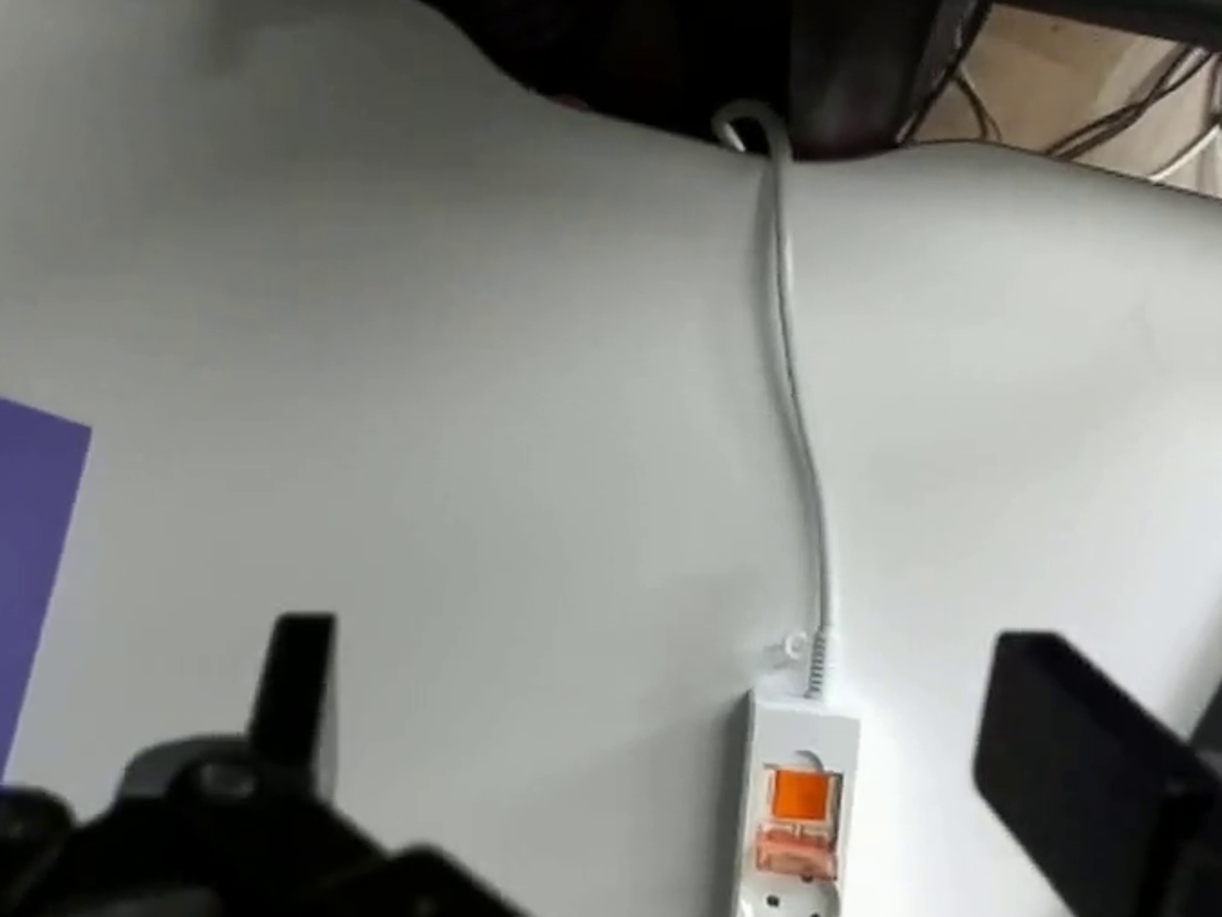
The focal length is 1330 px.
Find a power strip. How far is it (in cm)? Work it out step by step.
Pixel: (803, 735)
Edges: (739, 819), (847, 830)
Apparent span = sqrt((847 - 739)^2 + (830 - 819)^2) = 109 px
True span ≈ 4.6 cm
Depth = focal length * true span / apparent span = 1330 * 4.6 / 109 = 56.1 cm
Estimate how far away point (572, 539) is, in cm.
62.3
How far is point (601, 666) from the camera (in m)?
0.623
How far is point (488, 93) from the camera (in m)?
0.618
